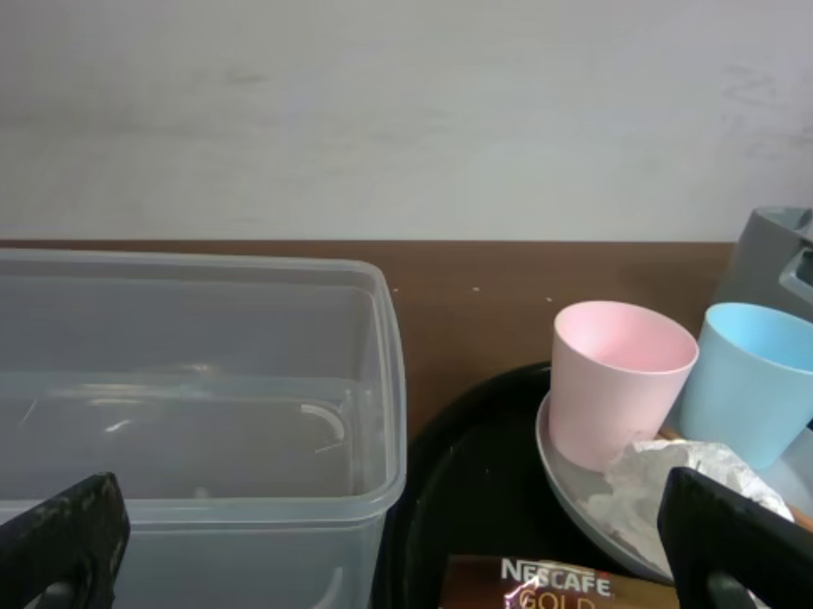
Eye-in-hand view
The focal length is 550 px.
Operator: Using the usual image convention with the origin at the top-left corner, which has a smaller row index: the brown wrapper or the pink cup?
Robot: The pink cup.
Operator: Of the two upright gridlines in a rule-of-thirds overlay, which one, right or left, is closer to the pink cup?
Robot: Right.
Operator: Cutting away the image from the bottom up, is the brown wrapper gone before the pink cup?
Robot: Yes.
Operator: To tow the pink cup toward the nearer side edge of the picture, do you pull it right?
Robot: Yes.
Operator: In a per-half count of items, which half's total, right or left, does the pale plate @ (x=812, y=476) add to?
Robot: Right.
Operator: Should a hand pushing the brown wrapper toward the gripper rest on its left side, camera's view?
Robot: No.
